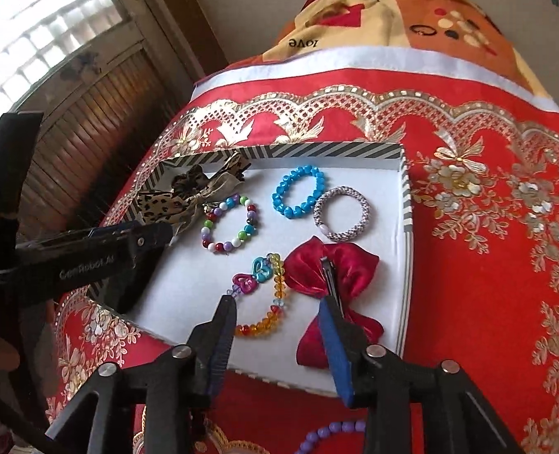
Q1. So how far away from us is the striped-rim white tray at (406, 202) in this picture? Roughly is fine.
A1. ~8 in

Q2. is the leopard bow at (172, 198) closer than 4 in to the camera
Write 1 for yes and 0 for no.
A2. 0

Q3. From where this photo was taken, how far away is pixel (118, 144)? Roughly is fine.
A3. ~20 in

